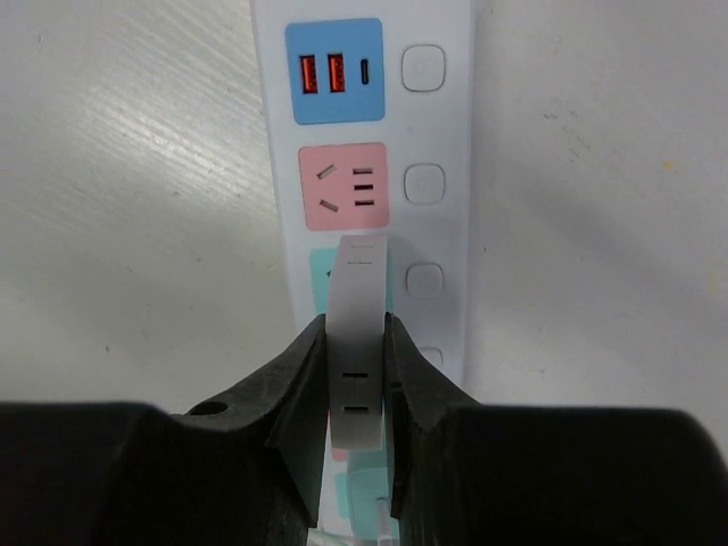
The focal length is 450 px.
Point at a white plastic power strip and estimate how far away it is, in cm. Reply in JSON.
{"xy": [367, 80], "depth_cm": 16.5}
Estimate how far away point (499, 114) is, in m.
0.193
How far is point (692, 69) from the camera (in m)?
0.186
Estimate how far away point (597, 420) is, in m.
0.034
